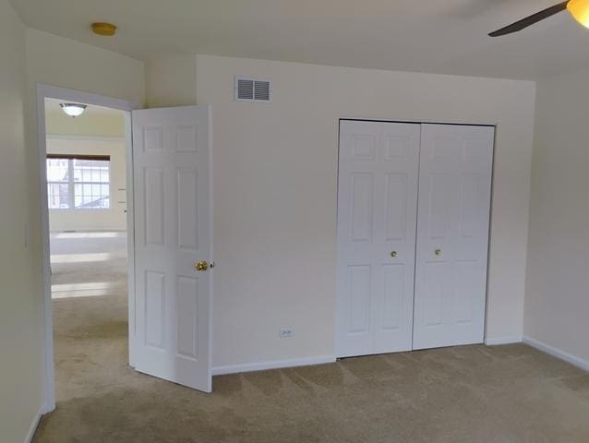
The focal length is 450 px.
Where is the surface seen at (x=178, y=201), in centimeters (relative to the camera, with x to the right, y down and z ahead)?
(-83, -14, 321)

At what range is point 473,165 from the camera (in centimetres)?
404

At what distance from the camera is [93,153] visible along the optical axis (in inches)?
441

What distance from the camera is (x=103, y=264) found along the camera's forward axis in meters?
7.52

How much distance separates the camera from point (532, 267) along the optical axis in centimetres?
420

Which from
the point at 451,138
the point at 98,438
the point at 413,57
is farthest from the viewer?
the point at 451,138

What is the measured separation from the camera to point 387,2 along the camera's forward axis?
7.41ft

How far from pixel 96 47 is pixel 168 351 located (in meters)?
2.23

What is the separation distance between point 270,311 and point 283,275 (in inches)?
12.2

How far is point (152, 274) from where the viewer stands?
11.1 feet

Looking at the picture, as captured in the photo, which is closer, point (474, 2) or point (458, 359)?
point (474, 2)

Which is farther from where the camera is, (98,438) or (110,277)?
(110,277)

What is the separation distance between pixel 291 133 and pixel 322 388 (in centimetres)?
196

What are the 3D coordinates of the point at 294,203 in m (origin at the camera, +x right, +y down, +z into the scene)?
(0.00, -0.14, 3.59)

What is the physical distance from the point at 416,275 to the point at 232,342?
1.72 m

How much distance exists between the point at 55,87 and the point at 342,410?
9.26ft

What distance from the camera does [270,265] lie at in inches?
141

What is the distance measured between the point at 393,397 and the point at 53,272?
5.80m

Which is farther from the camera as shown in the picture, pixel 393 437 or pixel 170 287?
pixel 170 287

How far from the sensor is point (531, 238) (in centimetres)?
419

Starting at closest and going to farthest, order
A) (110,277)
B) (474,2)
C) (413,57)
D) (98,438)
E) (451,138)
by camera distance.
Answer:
(474,2) → (98,438) → (413,57) → (451,138) → (110,277)

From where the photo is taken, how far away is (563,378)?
353cm

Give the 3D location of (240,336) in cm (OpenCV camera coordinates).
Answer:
(-43, 91, 356)
